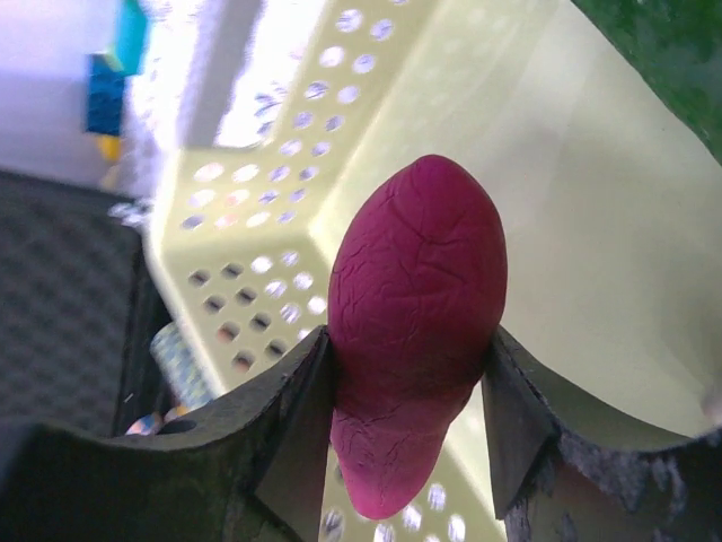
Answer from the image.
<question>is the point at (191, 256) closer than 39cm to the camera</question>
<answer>yes</answer>
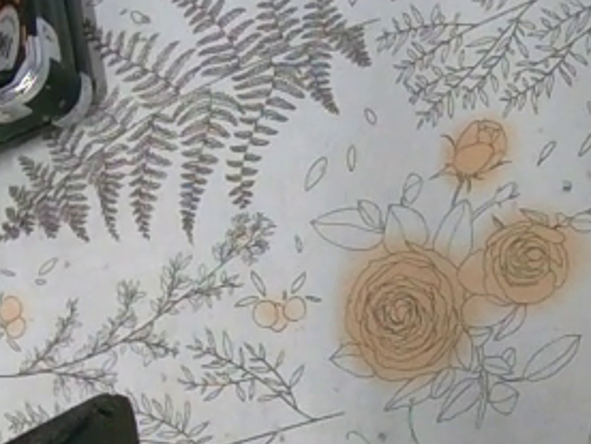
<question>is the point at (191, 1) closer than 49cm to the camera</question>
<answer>yes</answer>
